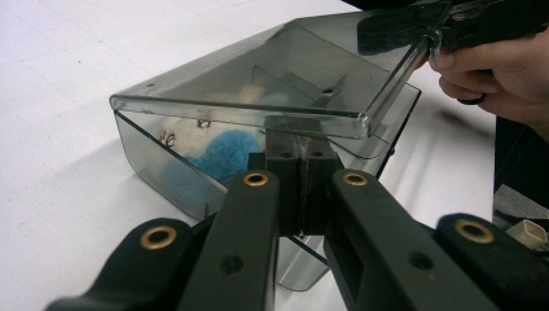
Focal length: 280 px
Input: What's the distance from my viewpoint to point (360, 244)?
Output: 6.2 cm
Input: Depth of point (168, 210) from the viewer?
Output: 15.6 cm
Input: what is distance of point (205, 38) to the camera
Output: 29.4 cm
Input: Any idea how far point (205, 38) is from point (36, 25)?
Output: 14.3 cm
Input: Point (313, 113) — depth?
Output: 9.8 cm
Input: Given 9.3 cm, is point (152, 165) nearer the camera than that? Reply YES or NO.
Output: NO
